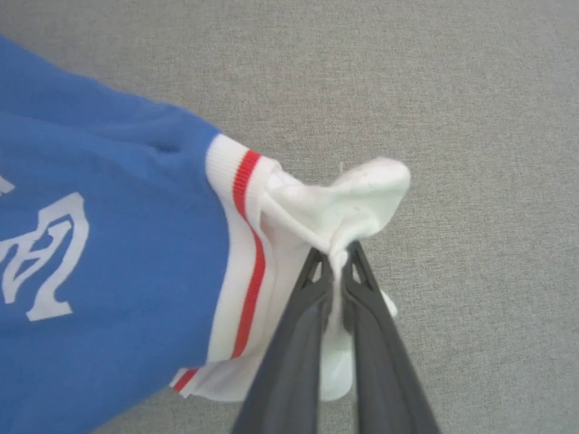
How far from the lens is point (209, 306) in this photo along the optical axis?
158mm

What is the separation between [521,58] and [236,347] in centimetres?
30.0

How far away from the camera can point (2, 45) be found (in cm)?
19.0

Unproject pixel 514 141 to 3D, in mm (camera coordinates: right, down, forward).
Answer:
(168, -56, 202)

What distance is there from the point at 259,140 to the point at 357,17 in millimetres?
130

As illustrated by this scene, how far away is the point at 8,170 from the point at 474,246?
0.277 meters

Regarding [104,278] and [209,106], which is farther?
[209,106]

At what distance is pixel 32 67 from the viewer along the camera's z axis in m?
0.186

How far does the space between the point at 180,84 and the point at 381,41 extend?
0.148 m

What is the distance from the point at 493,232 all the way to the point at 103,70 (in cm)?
27.9

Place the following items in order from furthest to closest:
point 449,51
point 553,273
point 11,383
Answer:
point 449,51 > point 553,273 > point 11,383

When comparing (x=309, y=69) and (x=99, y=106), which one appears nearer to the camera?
(x=99, y=106)

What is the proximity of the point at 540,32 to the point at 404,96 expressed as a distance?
15.7 cm

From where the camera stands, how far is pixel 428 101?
0.671 feet

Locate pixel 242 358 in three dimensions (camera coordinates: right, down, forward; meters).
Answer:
(-0.023, 0.072, 0.154)

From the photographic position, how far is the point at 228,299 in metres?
0.155

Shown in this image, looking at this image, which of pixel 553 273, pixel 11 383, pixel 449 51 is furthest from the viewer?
pixel 449 51

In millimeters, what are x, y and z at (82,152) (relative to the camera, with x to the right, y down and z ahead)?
(-107, -34, 165)

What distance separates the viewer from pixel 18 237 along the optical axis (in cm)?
17.2

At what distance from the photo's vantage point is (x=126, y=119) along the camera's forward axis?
0.177 meters

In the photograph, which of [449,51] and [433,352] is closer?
[433,352]

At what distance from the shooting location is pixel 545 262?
18.4 cm

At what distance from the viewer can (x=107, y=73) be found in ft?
0.661
